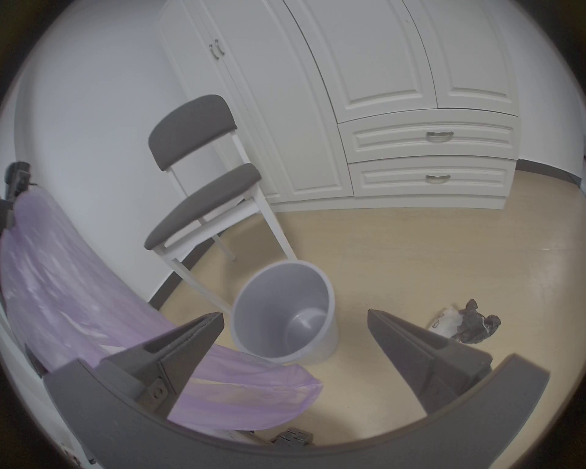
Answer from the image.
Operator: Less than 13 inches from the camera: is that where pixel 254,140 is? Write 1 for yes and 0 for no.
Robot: 0
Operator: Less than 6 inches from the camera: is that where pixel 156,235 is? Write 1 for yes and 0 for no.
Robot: 0
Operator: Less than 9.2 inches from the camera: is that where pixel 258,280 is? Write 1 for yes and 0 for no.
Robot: 0
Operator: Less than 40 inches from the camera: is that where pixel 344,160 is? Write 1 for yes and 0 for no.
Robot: 1
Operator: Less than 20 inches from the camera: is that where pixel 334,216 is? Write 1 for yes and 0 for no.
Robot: 0
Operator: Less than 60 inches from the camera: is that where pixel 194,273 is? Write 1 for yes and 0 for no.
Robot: 1
